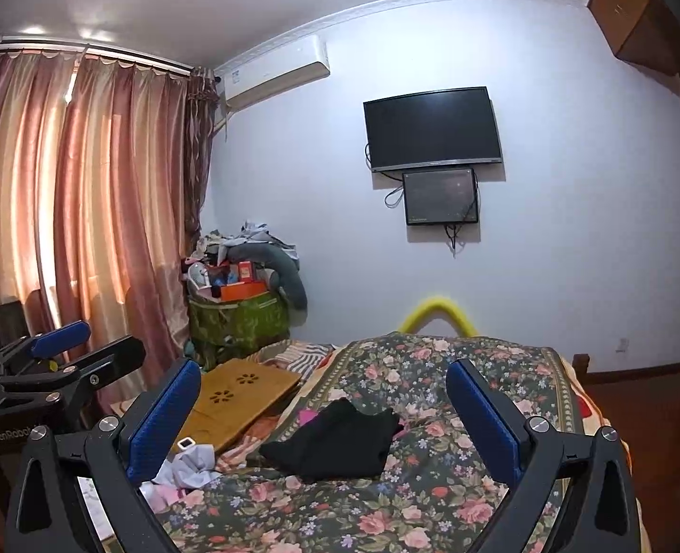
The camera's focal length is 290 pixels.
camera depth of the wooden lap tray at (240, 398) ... 0.82 m
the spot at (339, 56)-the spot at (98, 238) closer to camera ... the spot at (98, 238)
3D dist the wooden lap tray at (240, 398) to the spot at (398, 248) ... 1.18 m
